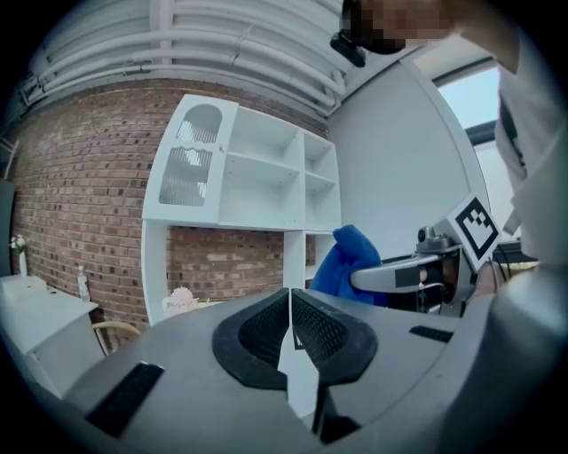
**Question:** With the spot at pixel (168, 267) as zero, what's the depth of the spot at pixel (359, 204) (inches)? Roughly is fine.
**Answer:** 18 in

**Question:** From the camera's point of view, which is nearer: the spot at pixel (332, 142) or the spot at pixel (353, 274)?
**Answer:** the spot at pixel (353, 274)

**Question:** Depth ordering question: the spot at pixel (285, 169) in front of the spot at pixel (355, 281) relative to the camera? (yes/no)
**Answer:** no

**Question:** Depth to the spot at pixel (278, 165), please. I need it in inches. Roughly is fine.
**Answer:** 25 in

